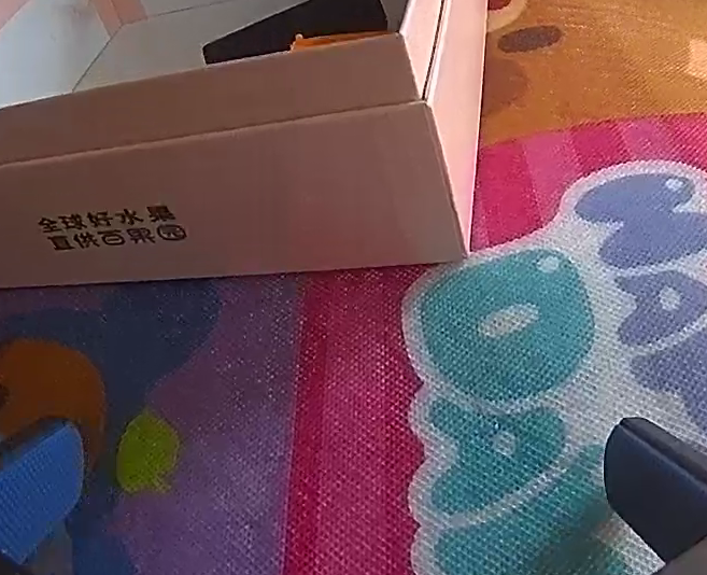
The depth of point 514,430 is 17 centimeters.
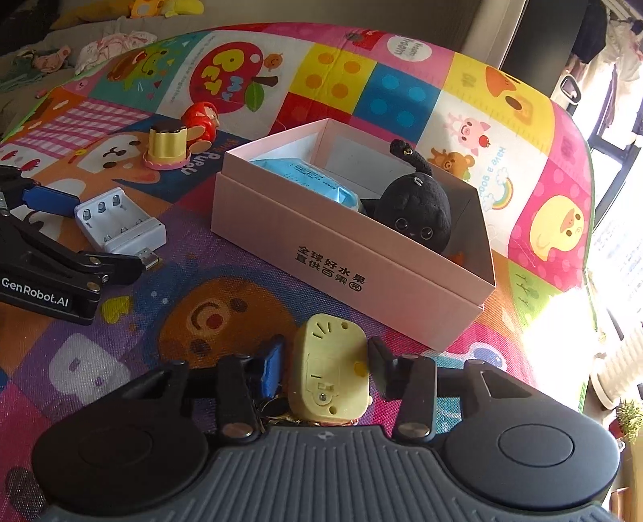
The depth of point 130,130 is 32 centimeters.
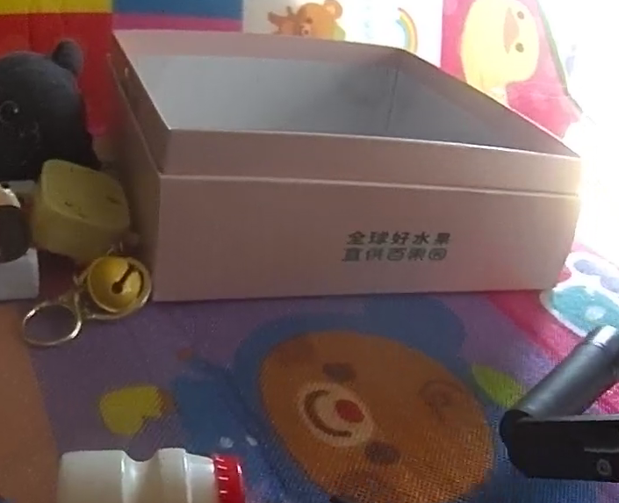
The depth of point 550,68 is 66 centimeters.
